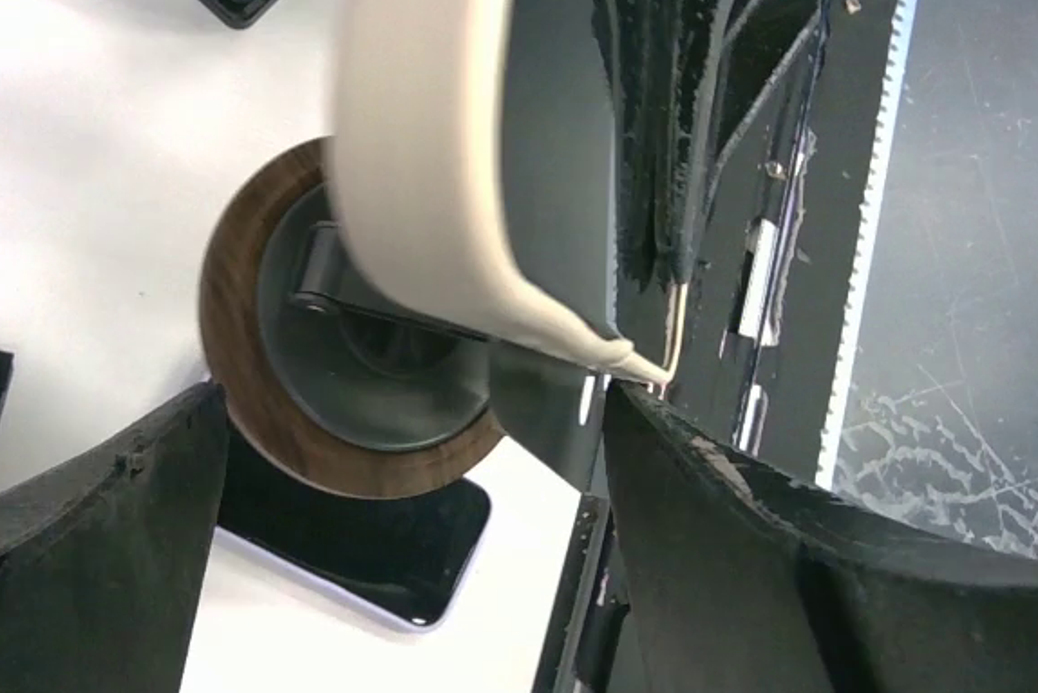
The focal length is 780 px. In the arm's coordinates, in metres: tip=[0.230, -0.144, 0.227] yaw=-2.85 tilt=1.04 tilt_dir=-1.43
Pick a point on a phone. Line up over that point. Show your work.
Phone: pixel (380, 550)
Going straight down, the gripper lands at: (376, 401)
Error right in the picture ≈ 0.035 m
Error up in the picture ≈ -0.065 m
Picture right, in the arm's axes = (cos(yaw), sin(yaw)) = (cos(-2.85), sin(-2.85)) = (-0.958, -0.287)
Picture up, in the arm's axes = (-sin(yaw), cos(yaw)) = (0.287, -0.958)
Move = error right * picture right + error up * picture up = 0.035 * (-0.958, -0.287) + (-0.065) * (0.287, -0.958) = (-0.052, 0.052) m
New position = tip + move = (0.230, -0.144) + (-0.052, 0.052) = (0.178, -0.092) m
Distance to move = sqrt((-0.052)^2 + 0.052^2) = 0.074 m
Lined up before moving (within 0.02 m)? 0.074 >= 0.02, so no
